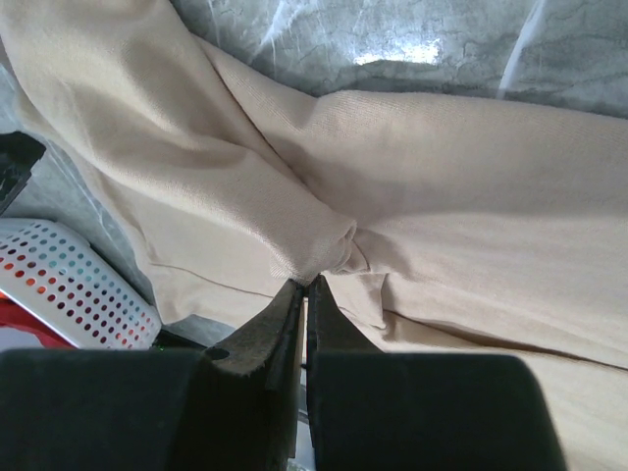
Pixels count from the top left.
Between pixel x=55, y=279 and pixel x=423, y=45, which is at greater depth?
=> It's pixel x=55, y=279.
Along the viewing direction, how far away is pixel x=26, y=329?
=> It's about 15.1 inches away.
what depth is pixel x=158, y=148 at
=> Looks like 5.9 inches.
